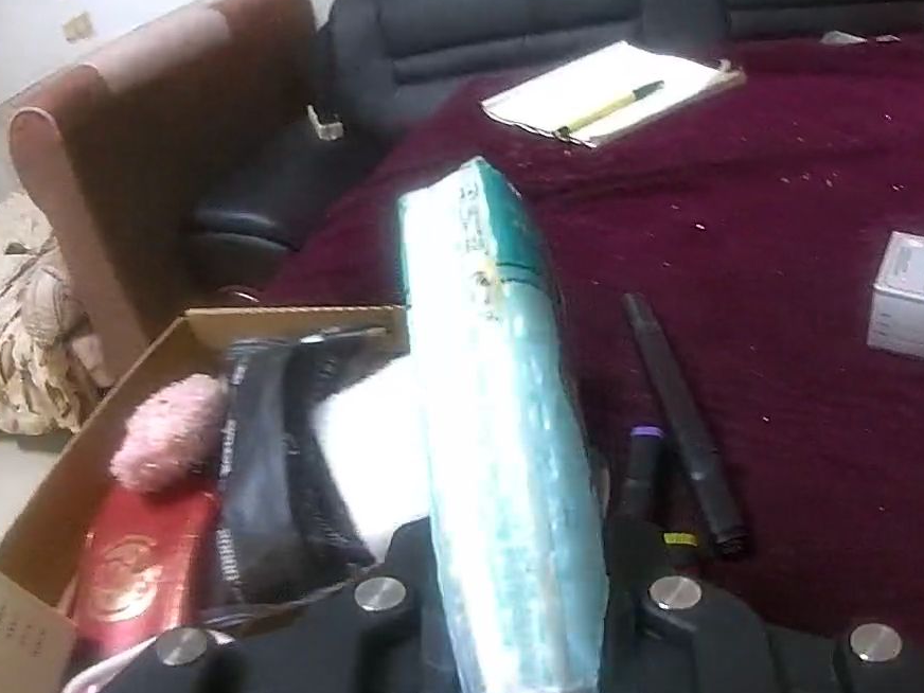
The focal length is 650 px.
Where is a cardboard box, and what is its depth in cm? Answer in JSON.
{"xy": [106, 430], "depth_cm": 25.4}
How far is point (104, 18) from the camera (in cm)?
184.0
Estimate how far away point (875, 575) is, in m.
0.17
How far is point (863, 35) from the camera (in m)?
1.26
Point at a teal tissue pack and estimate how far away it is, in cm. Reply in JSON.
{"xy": [503, 430], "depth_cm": 8.7}
